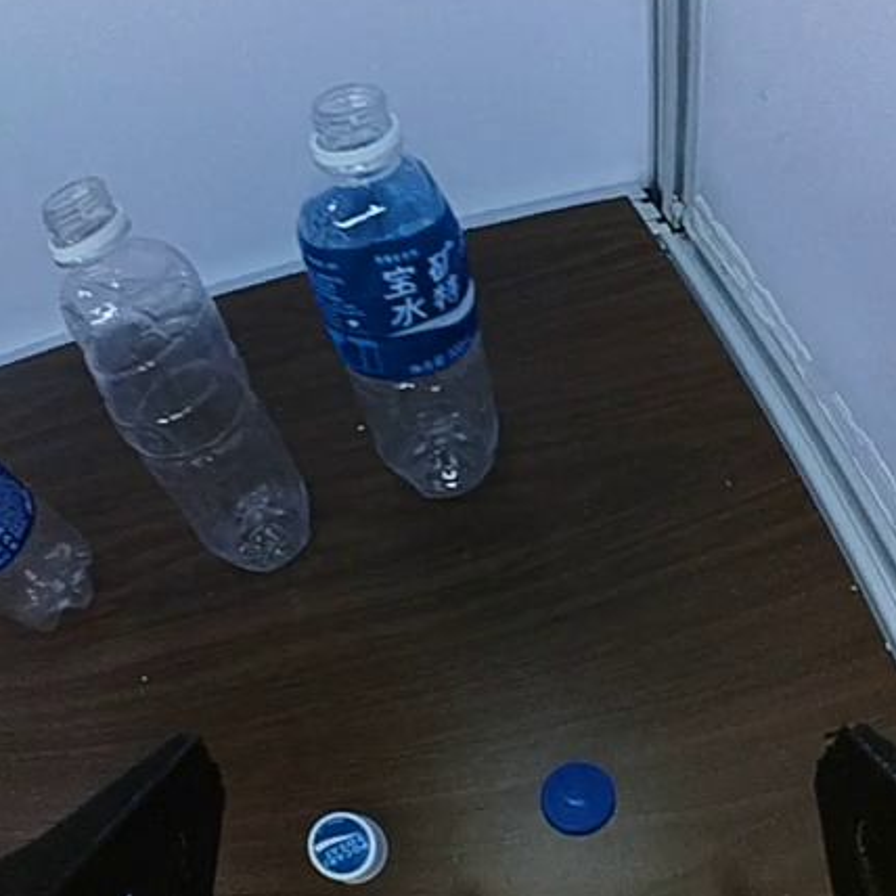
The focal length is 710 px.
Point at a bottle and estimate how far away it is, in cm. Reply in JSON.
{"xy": [382, 235], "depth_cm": 24.3}
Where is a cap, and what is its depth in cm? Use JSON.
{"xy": [576, 790], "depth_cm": 25.3}
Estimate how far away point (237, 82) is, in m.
0.424
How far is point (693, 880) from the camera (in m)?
0.232
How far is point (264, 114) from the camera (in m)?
0.446
